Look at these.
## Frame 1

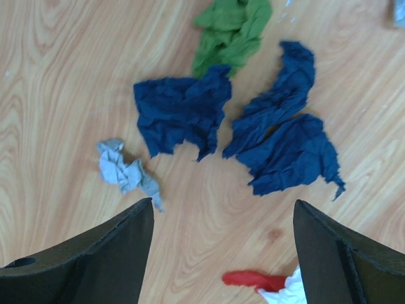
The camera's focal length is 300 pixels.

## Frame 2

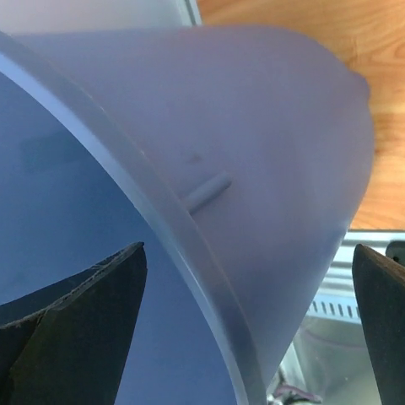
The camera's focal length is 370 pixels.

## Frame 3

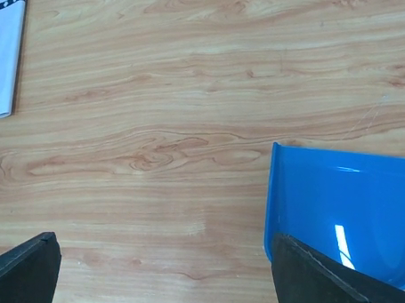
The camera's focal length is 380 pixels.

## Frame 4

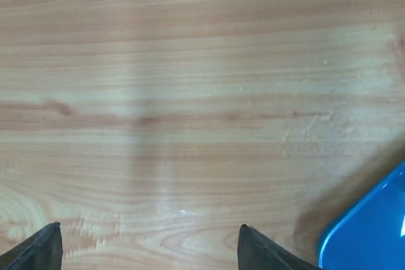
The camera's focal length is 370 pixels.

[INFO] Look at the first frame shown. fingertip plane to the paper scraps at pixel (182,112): 11 centimeters
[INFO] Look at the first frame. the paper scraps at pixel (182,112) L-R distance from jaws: Left 3 centimeters
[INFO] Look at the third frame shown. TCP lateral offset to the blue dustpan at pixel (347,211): Right 16 centimeters
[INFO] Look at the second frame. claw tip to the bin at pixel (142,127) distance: 6 centimeters
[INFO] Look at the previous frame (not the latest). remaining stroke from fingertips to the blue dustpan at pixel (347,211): 11 centimeters
